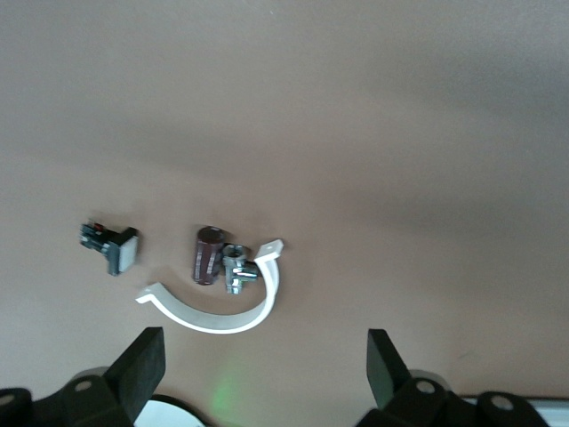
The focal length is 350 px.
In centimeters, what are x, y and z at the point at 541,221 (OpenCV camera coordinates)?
(23.5, 0.4, 31.6)

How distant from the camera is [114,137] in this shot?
33.5 cm

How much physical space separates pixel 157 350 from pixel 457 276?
0.317 meters

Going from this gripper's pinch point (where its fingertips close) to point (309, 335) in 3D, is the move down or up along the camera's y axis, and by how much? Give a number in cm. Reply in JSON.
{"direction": "down", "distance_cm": 8.8}

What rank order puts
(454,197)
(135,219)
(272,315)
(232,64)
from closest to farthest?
1. (232,64)
2. (454,197)
3. (135,219)
4. (272,315)

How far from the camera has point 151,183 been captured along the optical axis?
1.165 ft

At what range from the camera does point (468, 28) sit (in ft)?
0.817

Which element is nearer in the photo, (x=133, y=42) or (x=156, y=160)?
(x=133, y=42)

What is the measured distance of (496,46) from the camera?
25.2 centimetres

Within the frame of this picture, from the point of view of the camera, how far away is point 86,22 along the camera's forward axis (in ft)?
0.935

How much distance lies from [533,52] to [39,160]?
18.10 inches

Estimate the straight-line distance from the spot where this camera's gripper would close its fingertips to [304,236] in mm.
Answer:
203

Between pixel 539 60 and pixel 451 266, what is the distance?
0.195 metres

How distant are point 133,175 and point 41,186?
4.59 inches

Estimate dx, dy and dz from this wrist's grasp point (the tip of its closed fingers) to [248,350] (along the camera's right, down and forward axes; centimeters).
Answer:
(-4.3, 12.0, 30.4)

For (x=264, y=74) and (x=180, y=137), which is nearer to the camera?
(x=264, y=74)

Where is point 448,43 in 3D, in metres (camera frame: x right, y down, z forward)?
(0.120, -0.130, 0.255)

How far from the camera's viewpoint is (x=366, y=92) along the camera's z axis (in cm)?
28.1

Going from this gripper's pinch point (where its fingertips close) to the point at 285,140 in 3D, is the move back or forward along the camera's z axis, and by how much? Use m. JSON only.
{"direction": "forward", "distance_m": 0.147}

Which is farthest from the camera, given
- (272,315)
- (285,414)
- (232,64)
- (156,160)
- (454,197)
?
(285,414)

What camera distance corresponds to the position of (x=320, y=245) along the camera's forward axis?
14.32 inches

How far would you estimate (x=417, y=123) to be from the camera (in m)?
0.288

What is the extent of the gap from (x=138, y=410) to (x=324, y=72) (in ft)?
0.842

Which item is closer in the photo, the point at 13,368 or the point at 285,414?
the point at 285,414

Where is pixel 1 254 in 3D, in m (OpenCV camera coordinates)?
(-0.370, 0.049, 0.442)

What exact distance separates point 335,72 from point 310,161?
3.12 inches

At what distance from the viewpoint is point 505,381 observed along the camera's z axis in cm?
42.8
